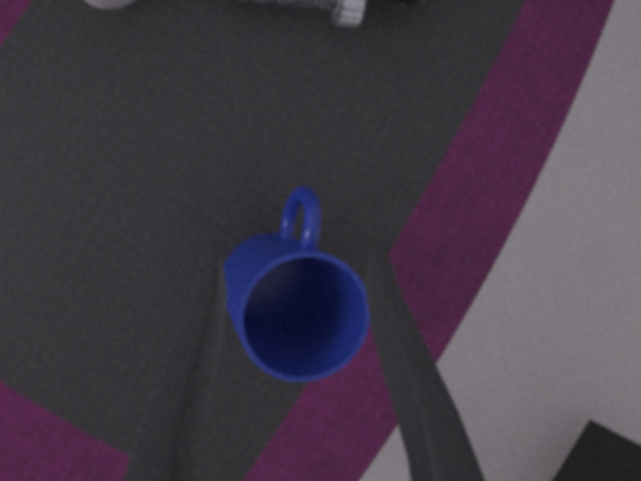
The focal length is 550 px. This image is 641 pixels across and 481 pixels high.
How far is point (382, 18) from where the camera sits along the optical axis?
16.37 inches

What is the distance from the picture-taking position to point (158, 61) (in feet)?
1.230

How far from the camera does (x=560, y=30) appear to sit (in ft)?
1.522

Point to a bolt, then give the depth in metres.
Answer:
(338, 0), 0.379 metres

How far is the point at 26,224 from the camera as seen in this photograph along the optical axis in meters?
0.362

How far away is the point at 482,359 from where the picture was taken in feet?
4.521

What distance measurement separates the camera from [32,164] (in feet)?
1.177

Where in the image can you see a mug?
(295,298)

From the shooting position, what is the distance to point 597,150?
1418mm
